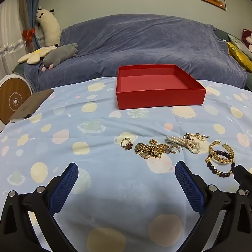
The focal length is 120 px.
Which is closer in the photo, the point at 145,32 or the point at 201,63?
the point at 201,63

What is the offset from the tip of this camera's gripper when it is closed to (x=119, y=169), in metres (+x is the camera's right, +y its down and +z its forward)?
(-0.012, 0.030, 0.054)

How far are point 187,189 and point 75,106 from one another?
0.346 meters

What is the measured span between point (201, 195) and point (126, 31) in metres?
1.374

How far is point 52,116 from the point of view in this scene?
0.314 meters

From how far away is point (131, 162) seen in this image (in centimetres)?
19.1

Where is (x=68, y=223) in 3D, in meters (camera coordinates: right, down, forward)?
(-0.084, 0.139, 0.115)

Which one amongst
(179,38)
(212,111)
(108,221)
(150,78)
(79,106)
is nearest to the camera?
(108,221)

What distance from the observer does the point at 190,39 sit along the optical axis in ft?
3.046

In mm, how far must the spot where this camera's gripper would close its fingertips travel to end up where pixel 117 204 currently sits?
71

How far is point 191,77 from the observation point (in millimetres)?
325

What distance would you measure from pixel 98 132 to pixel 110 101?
120 millimetres

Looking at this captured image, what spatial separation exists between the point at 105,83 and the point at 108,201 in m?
0.393

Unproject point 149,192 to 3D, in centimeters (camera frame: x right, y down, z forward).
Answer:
(3.3, 9.5, 15.0)

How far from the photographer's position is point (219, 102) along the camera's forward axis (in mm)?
290

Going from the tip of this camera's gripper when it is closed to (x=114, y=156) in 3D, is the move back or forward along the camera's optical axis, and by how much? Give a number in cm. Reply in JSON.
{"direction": "forward", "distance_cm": 7.3}

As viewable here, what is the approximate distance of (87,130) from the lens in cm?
25.1

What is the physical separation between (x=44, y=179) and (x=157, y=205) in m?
0.200

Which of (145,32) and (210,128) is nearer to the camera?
(210,128)

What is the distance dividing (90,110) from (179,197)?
0.936ft

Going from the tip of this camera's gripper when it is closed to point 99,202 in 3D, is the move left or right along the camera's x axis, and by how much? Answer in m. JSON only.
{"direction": "left", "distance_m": 0.040}

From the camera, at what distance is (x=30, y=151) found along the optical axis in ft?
0.722

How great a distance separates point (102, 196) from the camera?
0.494 ft

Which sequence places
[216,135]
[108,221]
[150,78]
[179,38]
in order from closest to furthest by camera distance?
[108,221], [216,135], [150,78], [179,38]

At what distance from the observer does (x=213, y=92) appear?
35.1cm

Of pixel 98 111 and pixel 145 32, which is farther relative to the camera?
pixel 145 32

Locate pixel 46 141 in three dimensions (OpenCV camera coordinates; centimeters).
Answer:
(-19.0, 3.5, 24.1)
